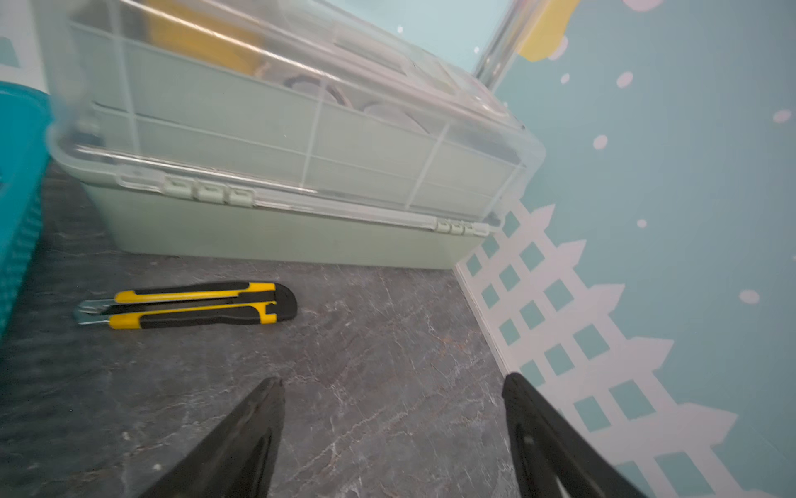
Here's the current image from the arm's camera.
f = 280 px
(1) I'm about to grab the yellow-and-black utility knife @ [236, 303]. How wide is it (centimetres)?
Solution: Roughly 3.4 cm.
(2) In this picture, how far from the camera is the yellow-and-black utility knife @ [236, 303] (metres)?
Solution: The depth is 0.263 m.
